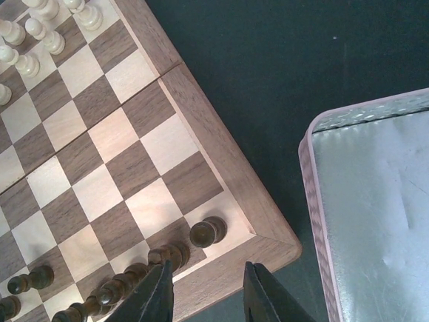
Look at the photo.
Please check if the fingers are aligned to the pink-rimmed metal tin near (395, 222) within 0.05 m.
No

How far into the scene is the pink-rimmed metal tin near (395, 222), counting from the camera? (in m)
0.173

